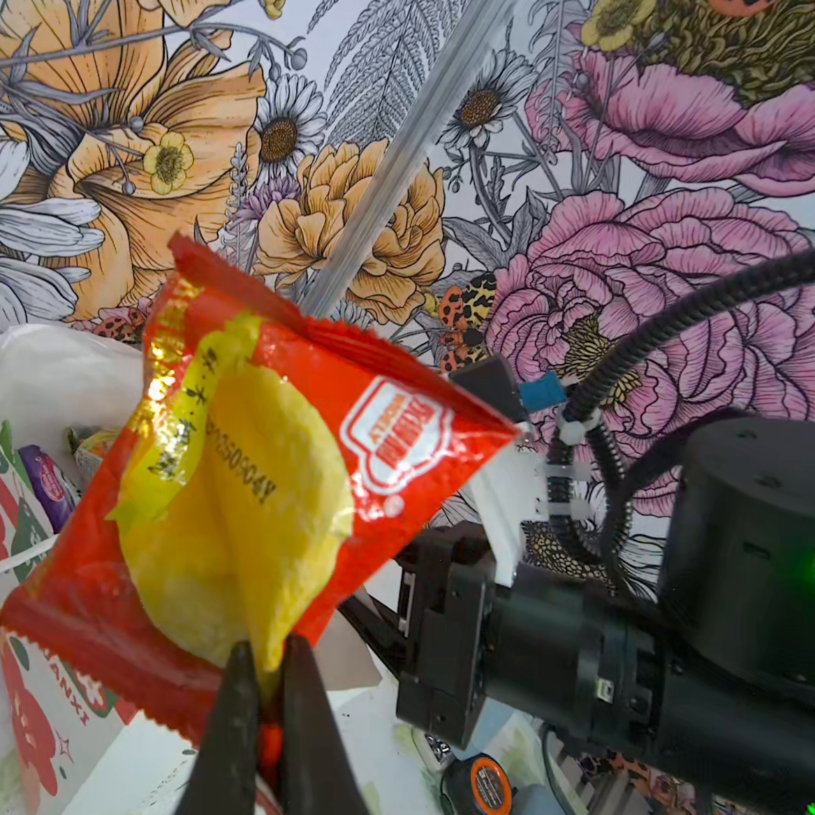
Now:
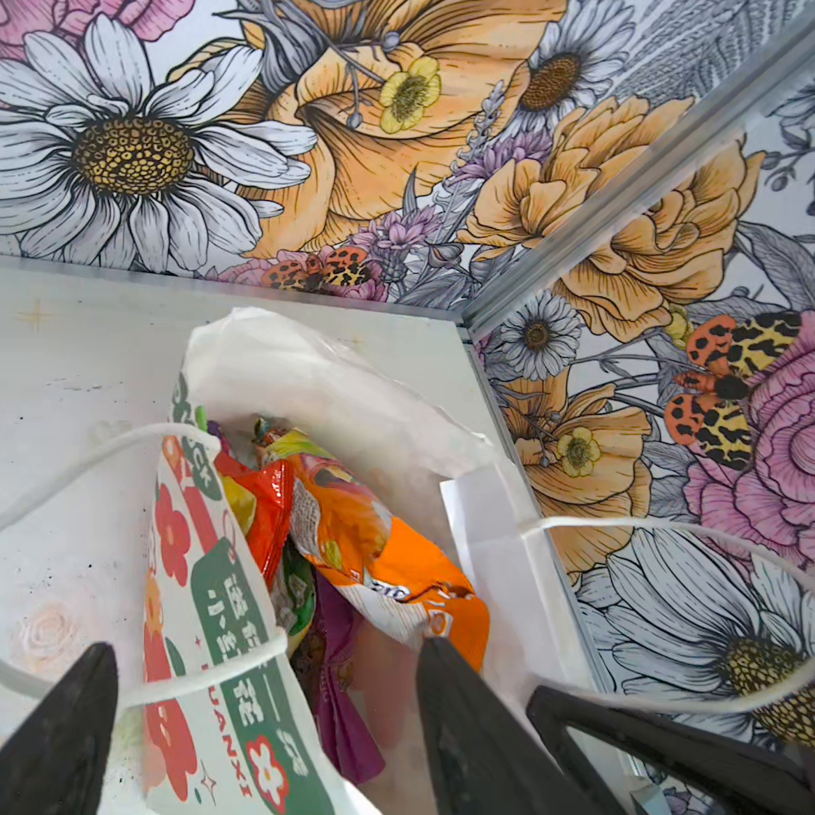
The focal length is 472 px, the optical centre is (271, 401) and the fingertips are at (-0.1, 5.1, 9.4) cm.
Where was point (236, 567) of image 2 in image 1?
[32, 517]
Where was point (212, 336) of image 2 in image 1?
out of view
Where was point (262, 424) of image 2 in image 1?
[74, 434]
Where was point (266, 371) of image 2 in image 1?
[59, 379]
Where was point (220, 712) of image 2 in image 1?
[53, 663]
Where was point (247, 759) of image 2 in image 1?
[77, 685]
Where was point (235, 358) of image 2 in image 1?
[29, 374]
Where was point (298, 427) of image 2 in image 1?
[107, 427]
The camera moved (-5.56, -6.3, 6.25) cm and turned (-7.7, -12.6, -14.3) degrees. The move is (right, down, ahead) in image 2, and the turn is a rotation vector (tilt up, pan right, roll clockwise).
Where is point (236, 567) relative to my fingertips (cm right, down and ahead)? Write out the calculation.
Same point in image 1: (32, 517)
Lens distortion: small
Corrected for the turn = (32, 517) rotated by (7.7, 12.6, 14.3) degrees = (142, 401)
Shift in y = 401 − 567 = -166 px
Pixels from centre = 401 − 401 = 0 px
Depth = (focal length × move down − pixels from centre × move ahead) / shift = (472 × (-6.3) − 0 × 6.25) / (-166) = (-2973.6 − 0) / (-166) = -2973.6 / (-166) = 17.9 cm
Right of the camera ≈ -1.3 cm
Down from the camera ≈ 5.9 cm
Offset = (right, down, depth) − fingertips = (-1.3, 5.9, 17.9) − (-0.1, 5.1, 9.4) = (-1.2, 0.8, 8.5) cm
Is that point where the fingertips would close? no
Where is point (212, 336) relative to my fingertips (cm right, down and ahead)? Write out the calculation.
Same point in image 1: out of view, so can't triangulate
Depth ≈ 21.2 cm
Right of the camera ≈ -2.7 cm
Down from the camera ≈ -2.7 cm
Offset = (right, down, depth) − fingertips = (-2.7, -2.7, 21.2) − (-0.1, 5.1, 9.4) = (-2.6, -7.8, 11.8) cm
Is that point where the fingertips would close? no
